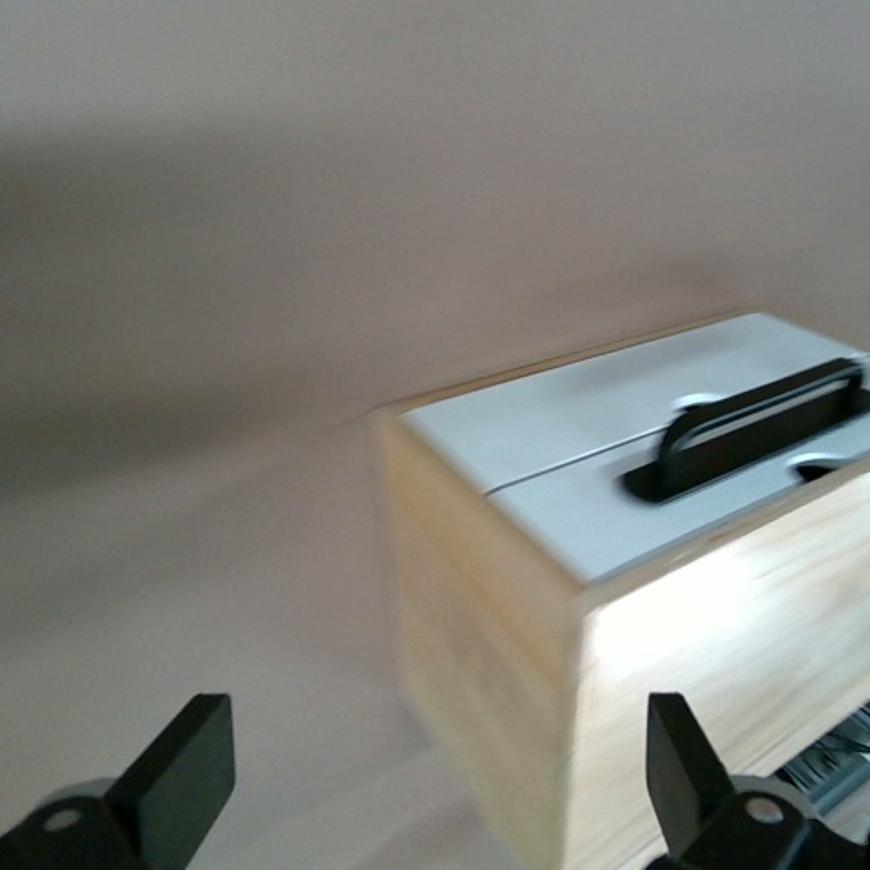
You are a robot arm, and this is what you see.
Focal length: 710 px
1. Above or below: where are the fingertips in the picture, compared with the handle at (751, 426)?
The fingertips appear below the handle at (751, 426) in the picture.
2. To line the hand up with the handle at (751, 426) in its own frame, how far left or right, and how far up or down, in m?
It's 0.150m right and 0.052m up.
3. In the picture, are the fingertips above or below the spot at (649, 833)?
The fingertips appear above the spot at (649, 833) in the picture.
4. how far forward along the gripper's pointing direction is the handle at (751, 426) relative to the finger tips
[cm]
Roughly 21.2cm ahead of the tips.
